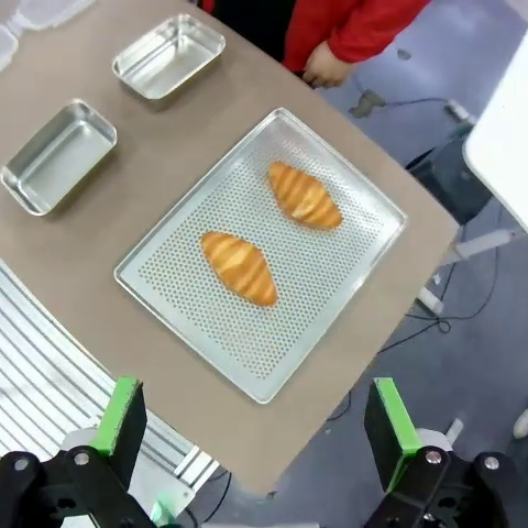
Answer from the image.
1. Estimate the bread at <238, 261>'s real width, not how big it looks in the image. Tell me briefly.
The bread at <238, 261> has a width of 6.9 centimeters.
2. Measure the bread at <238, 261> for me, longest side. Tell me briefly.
The true length of the bread at <238, 261>, not its pixel size, is 14.6 centimeters.
